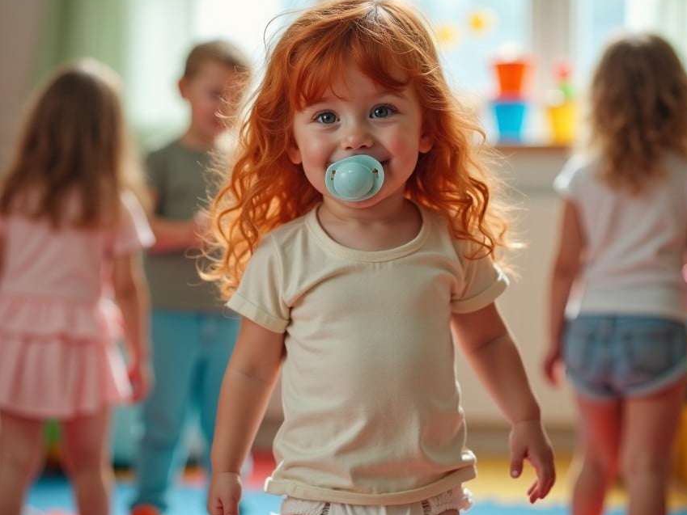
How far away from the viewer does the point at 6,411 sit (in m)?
2.00

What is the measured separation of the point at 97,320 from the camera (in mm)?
2059

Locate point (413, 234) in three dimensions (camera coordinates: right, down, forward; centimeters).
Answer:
(8, -3, 129)

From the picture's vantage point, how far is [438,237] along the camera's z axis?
1.29m

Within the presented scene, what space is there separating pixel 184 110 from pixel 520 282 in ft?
3.87

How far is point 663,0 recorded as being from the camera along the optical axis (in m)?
3.20

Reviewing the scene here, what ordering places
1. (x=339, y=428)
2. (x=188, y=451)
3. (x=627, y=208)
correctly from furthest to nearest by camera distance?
1. (x=188, y=451)
2. (x=627, y=208)
3. (x=339, y=428)

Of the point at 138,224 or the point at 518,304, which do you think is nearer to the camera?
the point at 138,224

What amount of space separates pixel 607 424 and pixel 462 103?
91cm

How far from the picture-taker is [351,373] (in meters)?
1.21

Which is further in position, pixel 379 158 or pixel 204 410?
pixel 204 410

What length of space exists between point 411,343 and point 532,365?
207 cm

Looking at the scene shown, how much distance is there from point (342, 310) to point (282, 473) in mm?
200

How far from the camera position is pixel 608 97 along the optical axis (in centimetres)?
204

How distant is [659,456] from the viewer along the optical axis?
1.91 m

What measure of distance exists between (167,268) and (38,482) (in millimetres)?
1008

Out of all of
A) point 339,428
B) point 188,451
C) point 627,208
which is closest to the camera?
point 339,428

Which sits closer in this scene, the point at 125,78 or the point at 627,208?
the point at 627,208

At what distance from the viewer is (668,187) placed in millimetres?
1968

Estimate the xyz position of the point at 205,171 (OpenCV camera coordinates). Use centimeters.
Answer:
(-29, -18, 231)

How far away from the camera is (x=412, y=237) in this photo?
128 cm

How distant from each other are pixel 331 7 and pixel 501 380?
0.49 metres

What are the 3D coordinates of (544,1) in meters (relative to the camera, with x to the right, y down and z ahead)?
(0.64, -0.82, 3.49)
